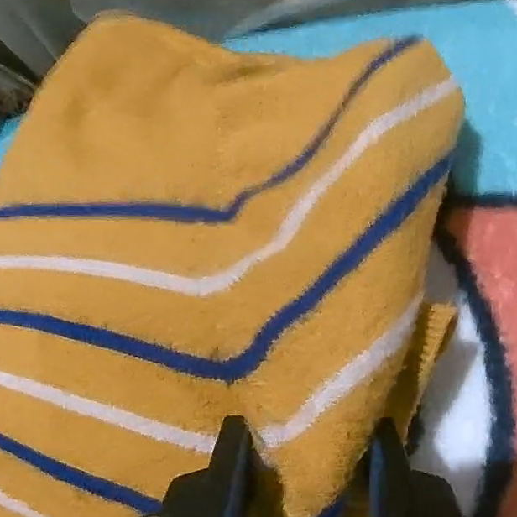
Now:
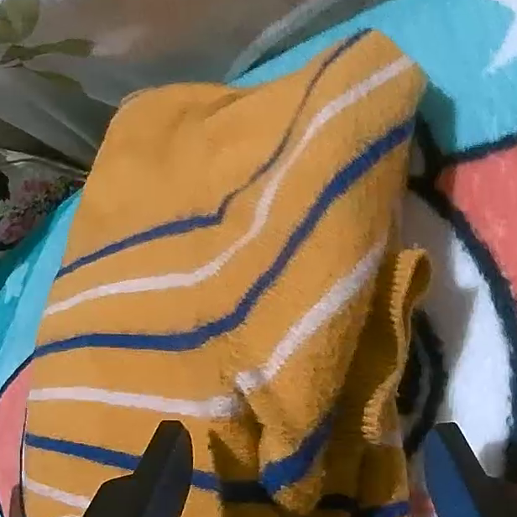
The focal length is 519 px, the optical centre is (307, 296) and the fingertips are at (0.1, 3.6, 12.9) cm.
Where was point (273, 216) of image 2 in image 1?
[307, 235]
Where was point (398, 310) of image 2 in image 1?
[425, 371]
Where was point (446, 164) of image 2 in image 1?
[460, 205]
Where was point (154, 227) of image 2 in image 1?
[137, 202]
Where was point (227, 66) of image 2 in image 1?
[233, 22]
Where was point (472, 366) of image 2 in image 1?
[452, 426]
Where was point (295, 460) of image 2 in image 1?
out of view
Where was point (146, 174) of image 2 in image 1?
[125, 125]
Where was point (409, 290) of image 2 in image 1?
[437, 351]
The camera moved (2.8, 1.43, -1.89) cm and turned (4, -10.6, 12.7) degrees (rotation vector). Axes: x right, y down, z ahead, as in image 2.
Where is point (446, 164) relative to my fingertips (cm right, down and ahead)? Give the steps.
In image 1: (460, 205)
Lens distortion: small
Without the rotation = (460, 205) rotated by (-4, 10.6, -12.7) degrees = (546, 192)
Disparity in x = 546 − 446 = 100 px
Pixels from centre = 546 − 307 = 239 px
Depth = (focal length × move right − pixels from centre × move ahead) ÷ disparity = (519 × 2.8 − 239 × (-1.89)) ÷ 100 = (1453.2 − (-451.71)) ÷ 100 = 1904.91 ÷ 100 = 19.0 cm
Right of the camera ≈ 5.4 cm
Down from the camera ≈ -5.0 cm
Offset = (right, down, depth) − fingertips = (5.4, -5.0, 19.0) − (0.1, 3.6, 12.9) = (5.3, -8.6, 6.1) cm
Between the fingers? no
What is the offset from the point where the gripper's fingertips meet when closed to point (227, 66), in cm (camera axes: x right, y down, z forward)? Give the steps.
In image 1: (233, 22)
Lens distortion: too large to triangulate
Depth by eye ≈ 31.2 cm
Right of the camera ≈ -5.2 cm
Down from the camera ≈ -15.0 cm
Offset = (right, down, depth) − fingertips = (-5.2, -15.0, 31.2) − (0.1, 3.6, 12.9) = (-5.3, -18.6, 18.3) cm
Between the fingers? no
